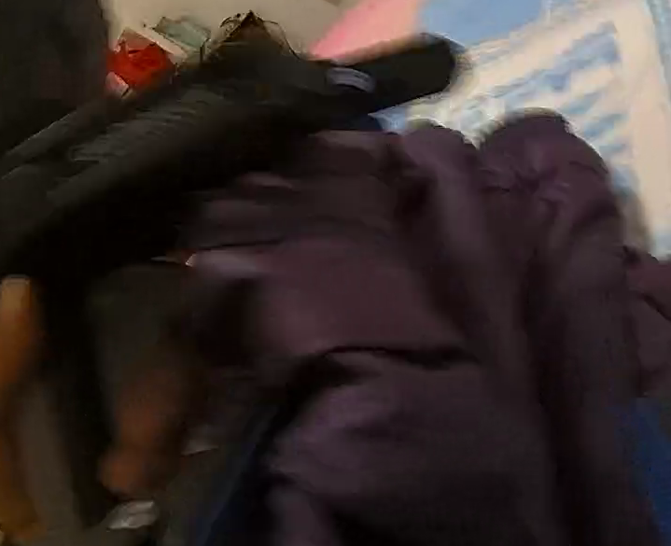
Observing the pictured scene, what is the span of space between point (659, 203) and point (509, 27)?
30.5 centimetres

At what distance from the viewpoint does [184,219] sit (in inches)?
5.08

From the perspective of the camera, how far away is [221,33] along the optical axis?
2.270m

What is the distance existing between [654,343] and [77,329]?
0.164 m

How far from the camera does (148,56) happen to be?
2.259 metres

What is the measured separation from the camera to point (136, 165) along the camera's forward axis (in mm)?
120

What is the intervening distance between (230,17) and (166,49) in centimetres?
31.1

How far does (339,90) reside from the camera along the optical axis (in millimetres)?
144

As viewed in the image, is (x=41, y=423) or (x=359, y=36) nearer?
(x=41, y=423)

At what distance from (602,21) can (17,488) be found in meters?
0.402

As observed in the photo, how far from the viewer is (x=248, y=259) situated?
121mm

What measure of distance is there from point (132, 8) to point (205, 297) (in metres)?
2.836

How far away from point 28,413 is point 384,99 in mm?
125

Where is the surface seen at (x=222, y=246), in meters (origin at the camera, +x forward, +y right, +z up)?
(0.124, -0.025, 0.005)

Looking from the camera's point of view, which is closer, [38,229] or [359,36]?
[38,229]

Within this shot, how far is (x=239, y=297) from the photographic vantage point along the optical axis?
0.119 metres

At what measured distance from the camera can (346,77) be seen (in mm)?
148

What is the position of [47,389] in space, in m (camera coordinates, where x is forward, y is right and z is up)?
(0.130, -0.073, -0.029)

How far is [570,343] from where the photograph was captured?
154mm

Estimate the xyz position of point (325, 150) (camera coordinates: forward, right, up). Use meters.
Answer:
(0.145, -0.003, 0.031)
